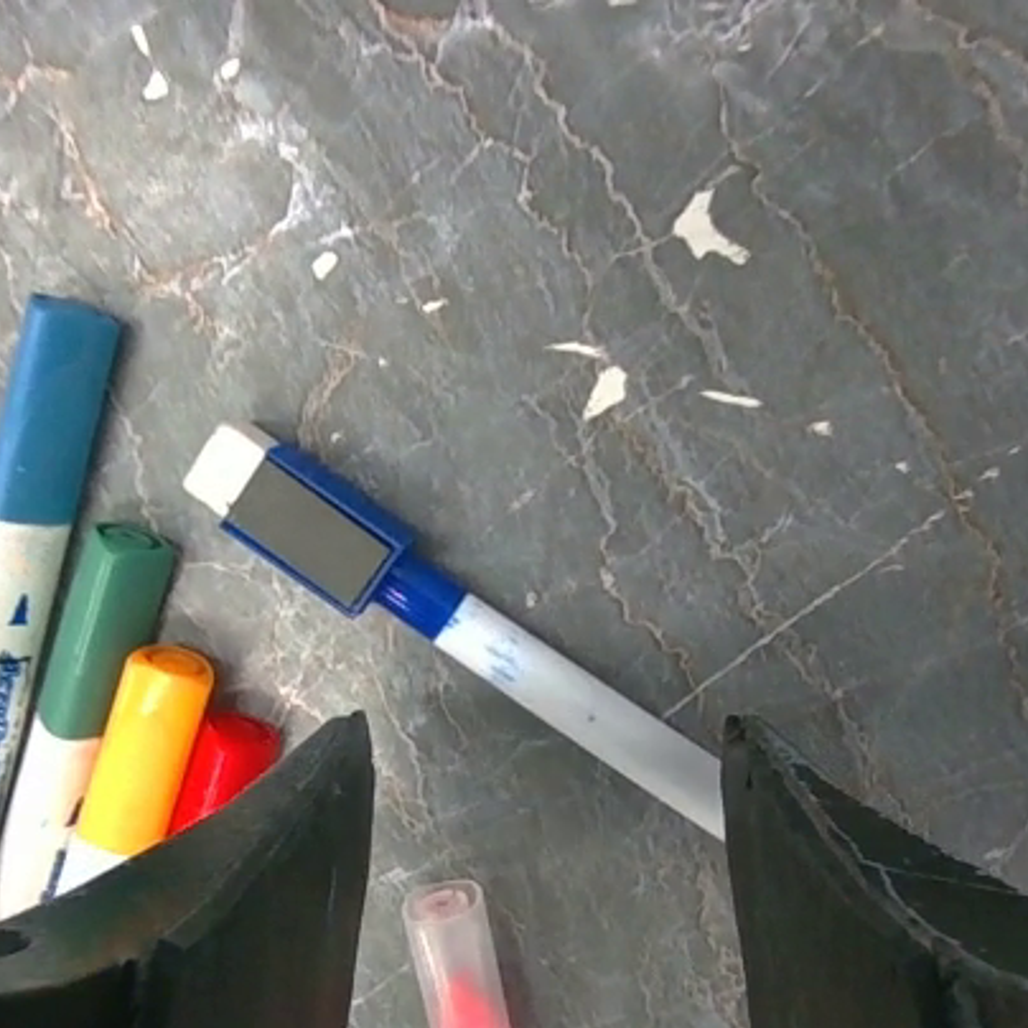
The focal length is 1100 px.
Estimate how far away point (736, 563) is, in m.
0.16
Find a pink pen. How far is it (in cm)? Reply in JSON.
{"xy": [449, 922], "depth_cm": 16.5}
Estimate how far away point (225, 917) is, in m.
0.08
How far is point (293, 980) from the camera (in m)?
0.10
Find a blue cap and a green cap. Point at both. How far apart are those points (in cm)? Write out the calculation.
Blue cap: at (67, 332), depth ~ 14.5 cm
Green cap: at (125, 558), depth ~ 15.2 cm
Offset across the image ~ 3.0 cm
Depth offset = 15.2 - 14.5 = 0.7 cm
Distance = sqrt(offset across the image**2 + depth offset**2) = sqrt(3.0**2 + 0.7**2) = 3.1 cm
